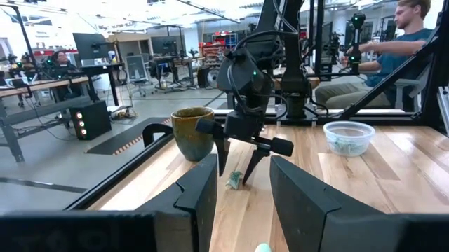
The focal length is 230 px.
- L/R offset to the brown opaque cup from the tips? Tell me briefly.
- 0.085 m to the left, approximately.
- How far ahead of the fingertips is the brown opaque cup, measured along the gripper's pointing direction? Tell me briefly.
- Roughly 0.380 m ahead of the tips.
